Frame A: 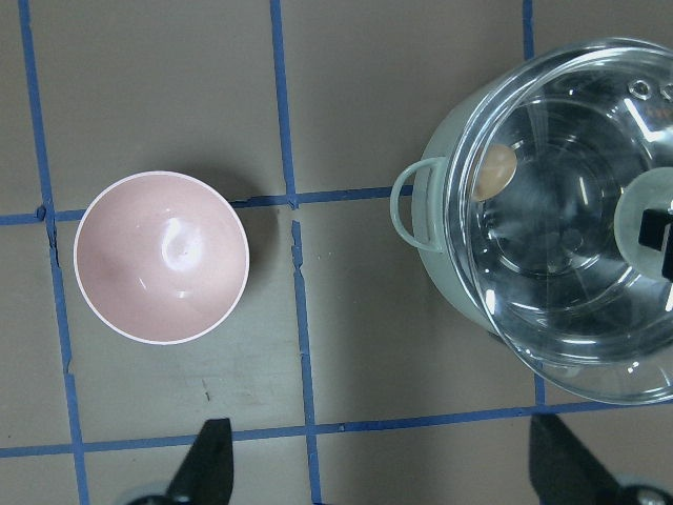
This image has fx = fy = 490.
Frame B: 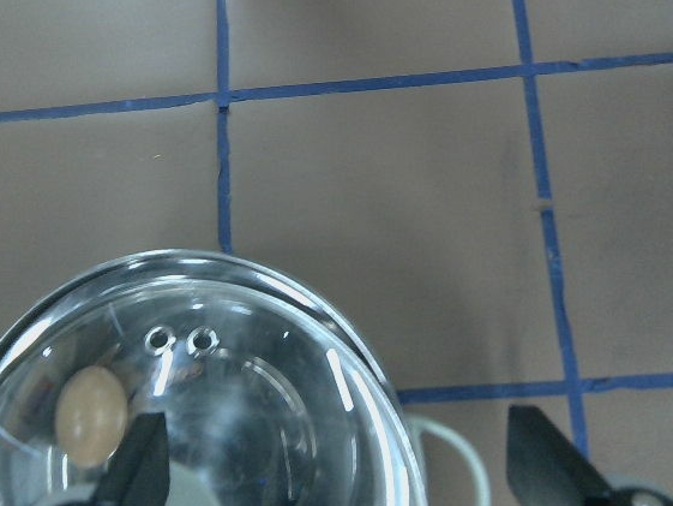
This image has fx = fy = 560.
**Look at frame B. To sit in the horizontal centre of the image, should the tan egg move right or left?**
right

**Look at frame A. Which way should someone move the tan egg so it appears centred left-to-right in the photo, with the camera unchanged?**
left

